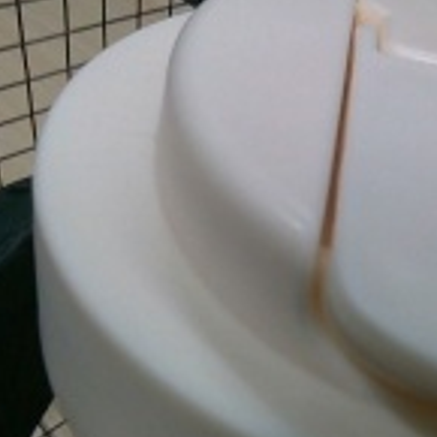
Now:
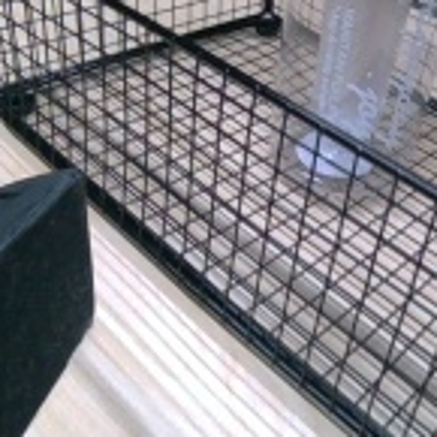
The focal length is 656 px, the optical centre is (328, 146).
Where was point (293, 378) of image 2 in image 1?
out of view
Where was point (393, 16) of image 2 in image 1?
out of view
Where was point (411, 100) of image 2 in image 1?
out of view
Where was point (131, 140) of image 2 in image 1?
out of view
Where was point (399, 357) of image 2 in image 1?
out of view
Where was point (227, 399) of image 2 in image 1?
out of view
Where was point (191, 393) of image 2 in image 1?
out of view
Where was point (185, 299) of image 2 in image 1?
out of view
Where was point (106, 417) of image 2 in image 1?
out of view
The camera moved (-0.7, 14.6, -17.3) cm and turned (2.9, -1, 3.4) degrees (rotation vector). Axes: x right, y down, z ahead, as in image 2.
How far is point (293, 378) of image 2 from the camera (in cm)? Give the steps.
In image 1: out of view, so can't triangulate
Estimated depth: about 22.7 cm
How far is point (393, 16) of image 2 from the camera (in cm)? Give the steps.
In image 1: out of view, so can't triangulate
Estimated depth: about 25.4 cm
